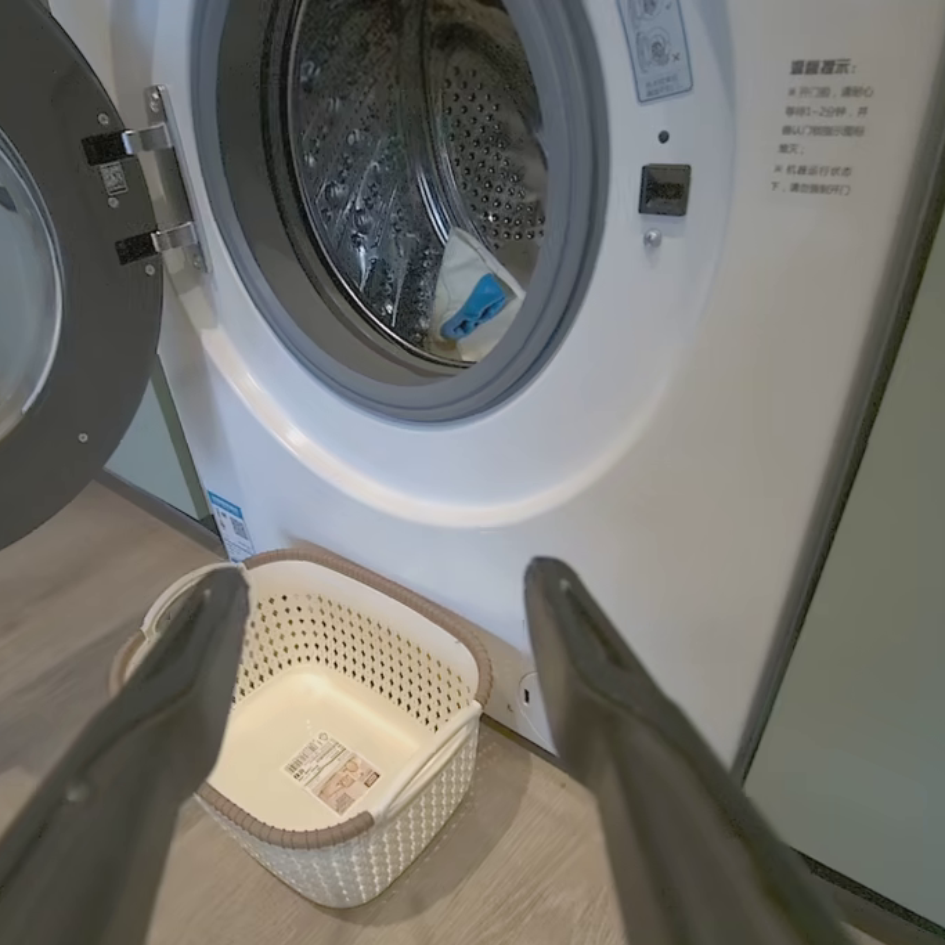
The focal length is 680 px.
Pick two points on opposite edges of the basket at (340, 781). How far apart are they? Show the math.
Physical size ≈ 26.7 cm
Opposite edges: (331, 906), (356, 564)
Apparent size = √((356 − 331)² + (906 − 564)²) = 343 px
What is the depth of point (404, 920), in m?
0.495
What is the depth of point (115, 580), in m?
0.894
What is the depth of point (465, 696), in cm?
53.5
